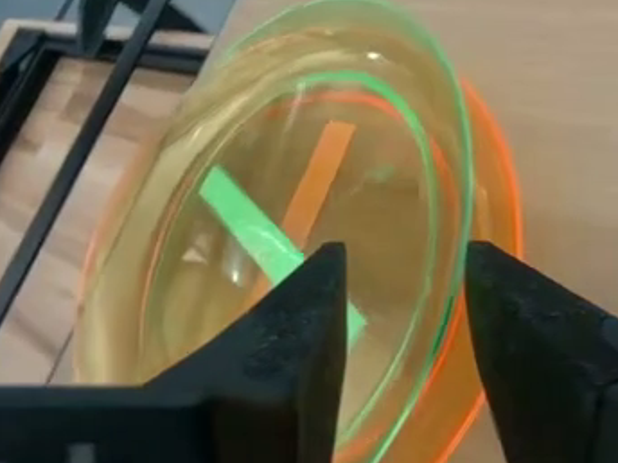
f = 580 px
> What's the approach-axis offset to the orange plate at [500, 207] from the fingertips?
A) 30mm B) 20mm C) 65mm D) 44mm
D
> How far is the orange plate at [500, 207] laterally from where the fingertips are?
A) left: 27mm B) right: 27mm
B
